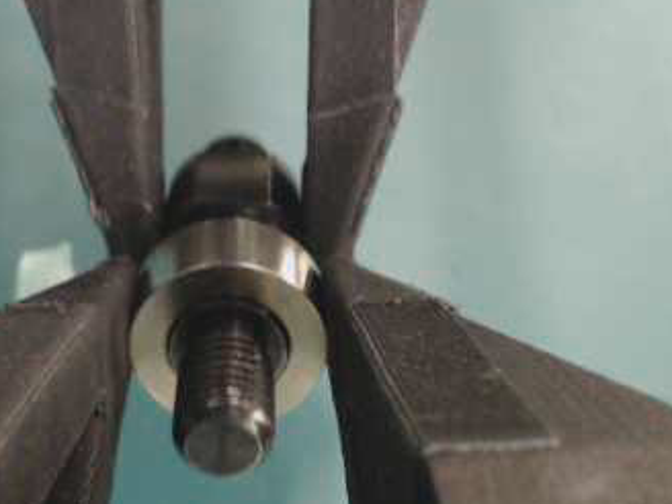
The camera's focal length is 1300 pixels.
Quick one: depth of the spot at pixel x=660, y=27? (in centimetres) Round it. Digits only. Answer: 32
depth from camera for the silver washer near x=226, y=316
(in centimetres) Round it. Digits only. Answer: 15
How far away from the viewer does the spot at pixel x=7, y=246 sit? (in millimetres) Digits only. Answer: 260
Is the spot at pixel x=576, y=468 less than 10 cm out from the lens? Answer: Yes
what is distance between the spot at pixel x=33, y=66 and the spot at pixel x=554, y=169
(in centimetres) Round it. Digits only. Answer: 12
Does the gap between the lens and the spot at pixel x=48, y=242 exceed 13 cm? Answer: Yes
